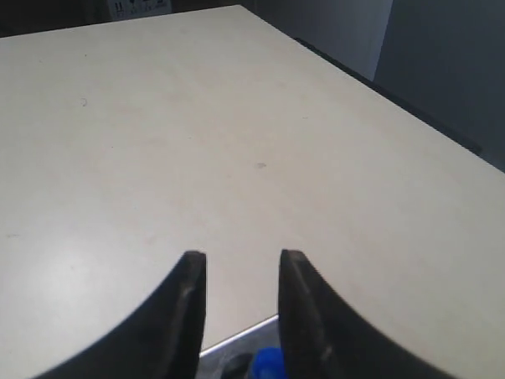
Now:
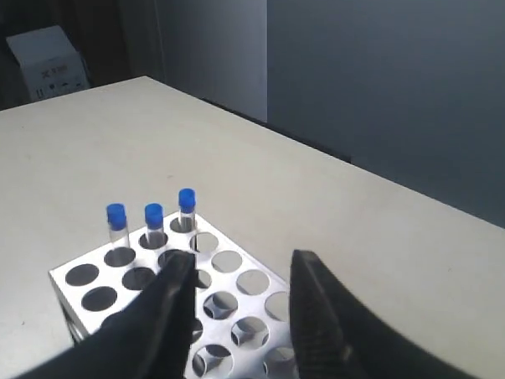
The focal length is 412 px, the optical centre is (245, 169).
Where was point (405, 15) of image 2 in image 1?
out of view
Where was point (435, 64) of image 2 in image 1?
out of view
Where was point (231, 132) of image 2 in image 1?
[345, 105]
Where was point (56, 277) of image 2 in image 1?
out of view
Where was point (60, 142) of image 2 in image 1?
[125, 85]
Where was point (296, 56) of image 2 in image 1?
[435, 3]
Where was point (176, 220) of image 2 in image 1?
hidden
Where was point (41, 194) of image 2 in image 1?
[88, 162]
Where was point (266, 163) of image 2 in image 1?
[397, 168]
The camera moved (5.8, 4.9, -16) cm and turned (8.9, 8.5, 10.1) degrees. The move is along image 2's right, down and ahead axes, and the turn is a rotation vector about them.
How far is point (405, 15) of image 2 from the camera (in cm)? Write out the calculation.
Same point in image 1: out of view, so can't triangulate
Estimated depth ≈ 73.8 cm
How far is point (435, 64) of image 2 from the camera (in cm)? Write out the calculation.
Same point in image 1: out of view, so can't triangulate
Estimated depth ≈ 72.6 cm
